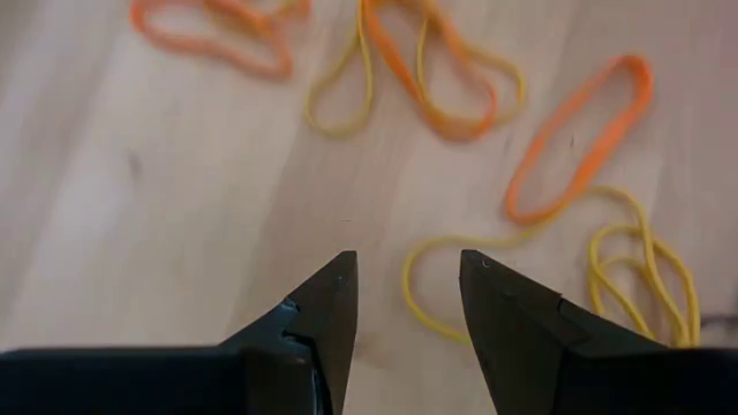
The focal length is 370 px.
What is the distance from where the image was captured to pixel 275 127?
0.513ft

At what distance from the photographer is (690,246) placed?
13.8cm

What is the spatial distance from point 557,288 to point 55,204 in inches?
8.20

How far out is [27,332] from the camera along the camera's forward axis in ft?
0.502

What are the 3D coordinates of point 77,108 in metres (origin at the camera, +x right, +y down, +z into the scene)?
(-0.129, -0.044, 0.165)

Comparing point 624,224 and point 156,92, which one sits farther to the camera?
point 156,92

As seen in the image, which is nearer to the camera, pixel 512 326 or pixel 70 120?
pixel 512 326

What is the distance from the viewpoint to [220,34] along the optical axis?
0.164 m

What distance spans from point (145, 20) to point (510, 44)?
0.161 meters

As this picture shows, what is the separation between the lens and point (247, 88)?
160mm

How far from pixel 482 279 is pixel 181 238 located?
0.122 meters

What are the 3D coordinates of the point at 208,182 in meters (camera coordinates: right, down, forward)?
(-0.067, -0.011, 0.155)

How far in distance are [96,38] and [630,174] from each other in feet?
0.772

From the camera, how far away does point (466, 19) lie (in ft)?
0.513

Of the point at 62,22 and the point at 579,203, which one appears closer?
the point at 579,203

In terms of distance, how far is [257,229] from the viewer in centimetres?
15.1

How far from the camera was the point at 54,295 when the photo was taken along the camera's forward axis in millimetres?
154
